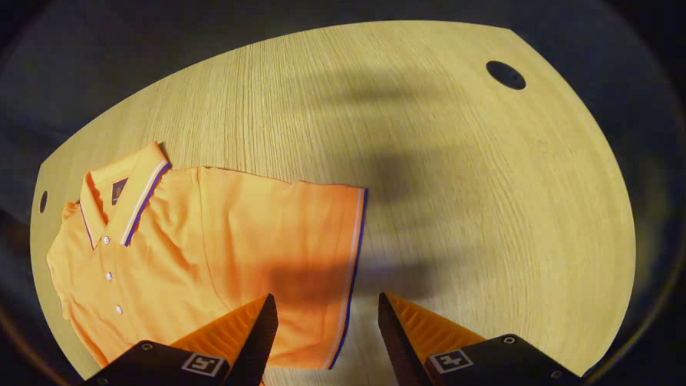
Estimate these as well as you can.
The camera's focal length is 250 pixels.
| the spot at pixel (206, 174) depth | 19.1 centimetres |
| the spot at pixel (321, 77) depth | 22.5 centimetres |
| the spot at pixel (211, 220) depth | 17.5 centimetres |
| the spot at pixel (352, 219) depth | 17.3 centimetres |
